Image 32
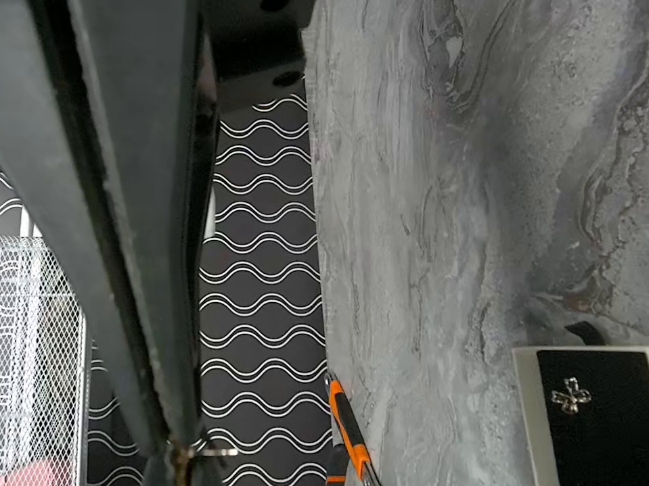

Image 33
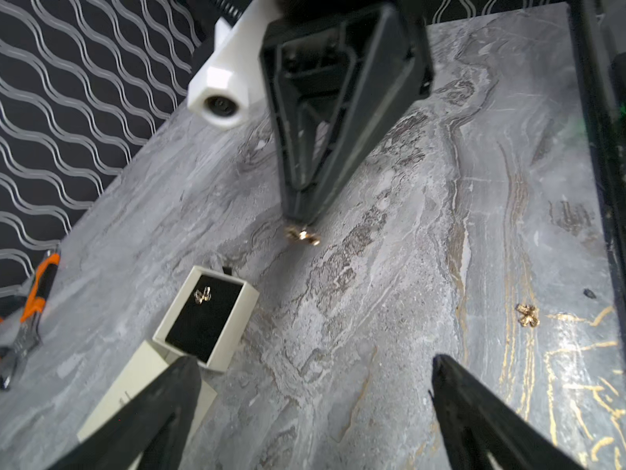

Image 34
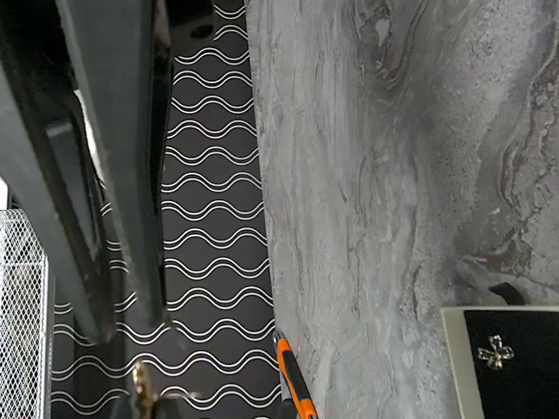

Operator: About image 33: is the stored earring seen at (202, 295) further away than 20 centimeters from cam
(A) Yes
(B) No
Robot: A
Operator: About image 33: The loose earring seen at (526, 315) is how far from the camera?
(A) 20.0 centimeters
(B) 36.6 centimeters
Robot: A
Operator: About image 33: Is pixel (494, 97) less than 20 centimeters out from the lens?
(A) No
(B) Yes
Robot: A
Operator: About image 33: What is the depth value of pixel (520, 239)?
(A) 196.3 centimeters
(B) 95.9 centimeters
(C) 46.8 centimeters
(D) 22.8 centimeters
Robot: D
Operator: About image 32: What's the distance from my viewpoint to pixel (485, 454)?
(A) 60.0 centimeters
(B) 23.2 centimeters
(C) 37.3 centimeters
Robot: C
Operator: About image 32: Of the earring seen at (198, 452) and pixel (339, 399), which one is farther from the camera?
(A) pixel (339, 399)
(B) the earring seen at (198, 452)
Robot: A
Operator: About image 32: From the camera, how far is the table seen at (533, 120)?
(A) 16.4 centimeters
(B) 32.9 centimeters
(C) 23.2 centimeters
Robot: B
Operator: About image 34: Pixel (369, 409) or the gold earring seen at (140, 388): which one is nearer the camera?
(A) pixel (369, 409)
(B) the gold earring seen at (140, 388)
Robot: B
